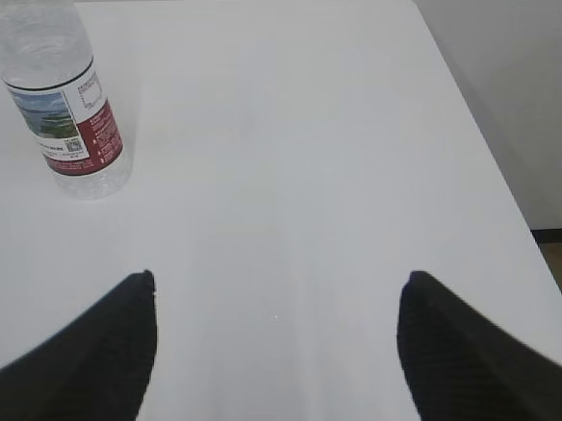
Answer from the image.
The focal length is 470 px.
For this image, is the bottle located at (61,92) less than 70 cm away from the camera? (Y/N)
Y

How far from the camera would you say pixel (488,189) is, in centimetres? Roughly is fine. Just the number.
44

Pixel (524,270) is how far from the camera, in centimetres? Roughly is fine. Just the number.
39

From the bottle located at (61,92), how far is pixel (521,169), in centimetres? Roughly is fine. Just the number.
93

